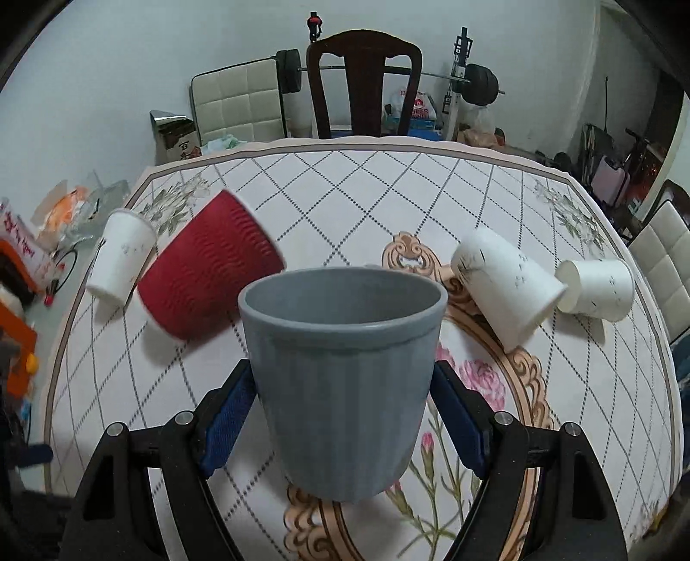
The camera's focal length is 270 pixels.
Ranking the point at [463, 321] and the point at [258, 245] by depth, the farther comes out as the point at [463, 321].
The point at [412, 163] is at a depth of thirty-five centimetres.
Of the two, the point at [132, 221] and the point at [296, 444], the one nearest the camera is the point at [296, 444].
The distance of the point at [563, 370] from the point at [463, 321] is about twelve centimetres.
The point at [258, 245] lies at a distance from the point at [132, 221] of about seventeen centimetres.
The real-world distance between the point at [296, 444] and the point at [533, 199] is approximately forty-four centimetres.
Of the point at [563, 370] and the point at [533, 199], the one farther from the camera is the point at [533, 199].
